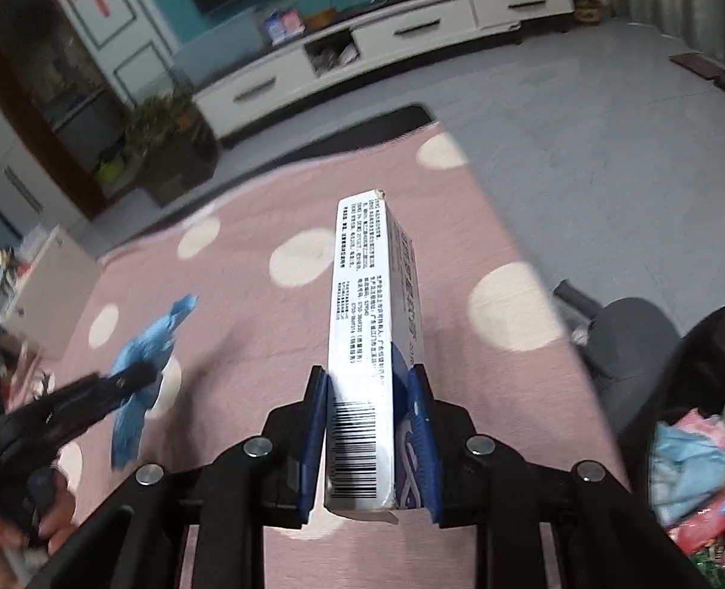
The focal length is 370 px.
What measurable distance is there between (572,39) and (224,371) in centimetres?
213.6

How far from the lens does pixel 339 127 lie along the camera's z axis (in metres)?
1.452

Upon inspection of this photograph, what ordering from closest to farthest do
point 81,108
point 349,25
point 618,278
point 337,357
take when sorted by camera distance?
1. point 337,357
2. point 618,278
3. point 349,25
4. point 81,108

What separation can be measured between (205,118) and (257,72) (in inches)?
14.63

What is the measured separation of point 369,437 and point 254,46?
191.0cm

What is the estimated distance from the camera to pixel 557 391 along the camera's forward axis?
190 mm

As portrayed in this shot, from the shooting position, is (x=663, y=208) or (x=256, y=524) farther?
(x=663, y=208)

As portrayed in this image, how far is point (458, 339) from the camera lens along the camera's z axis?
9.30 inches

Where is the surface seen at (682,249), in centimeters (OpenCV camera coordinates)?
(71.4, -9.4, 59.2)

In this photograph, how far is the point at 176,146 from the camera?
1567mm

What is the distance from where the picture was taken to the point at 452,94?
51.57 inches

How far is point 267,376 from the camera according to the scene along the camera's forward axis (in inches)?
10.77

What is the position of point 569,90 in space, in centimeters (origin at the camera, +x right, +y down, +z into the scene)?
(77.9, -77.0, 108.1)

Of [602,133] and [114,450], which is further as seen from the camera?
[602,133]

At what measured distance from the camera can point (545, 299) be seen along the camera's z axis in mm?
228

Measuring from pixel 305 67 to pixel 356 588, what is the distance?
184.7 centimetres

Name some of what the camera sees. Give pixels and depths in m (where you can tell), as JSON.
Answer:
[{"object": "long white TV console", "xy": [376, 44], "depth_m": 1.458}, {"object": "black trash bin", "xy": [688, 349]}]

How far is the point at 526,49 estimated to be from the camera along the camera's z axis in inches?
54.94
